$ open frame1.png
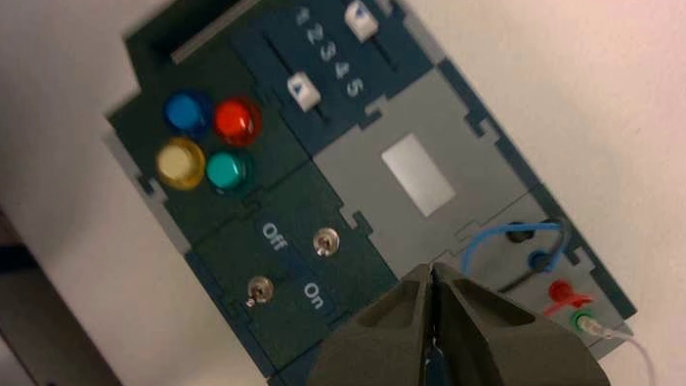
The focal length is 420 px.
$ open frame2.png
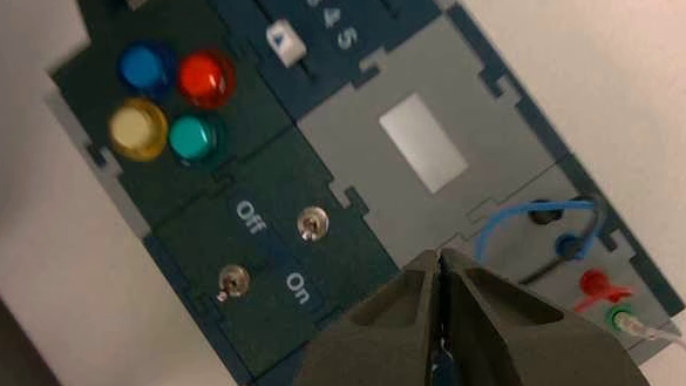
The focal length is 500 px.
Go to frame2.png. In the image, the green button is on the left.
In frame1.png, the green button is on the left.
